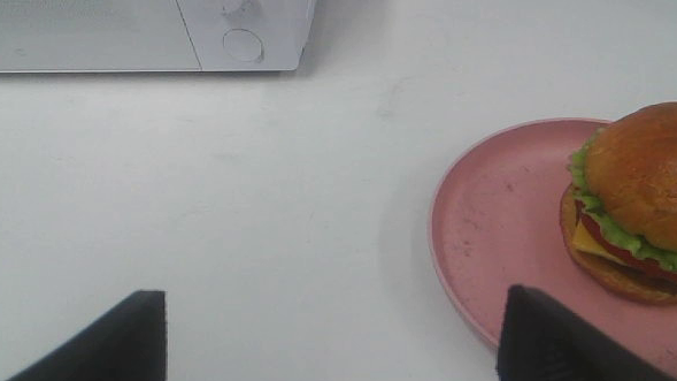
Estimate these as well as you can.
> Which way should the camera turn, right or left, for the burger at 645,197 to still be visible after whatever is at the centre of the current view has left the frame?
Right
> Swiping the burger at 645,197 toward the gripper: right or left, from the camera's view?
Left
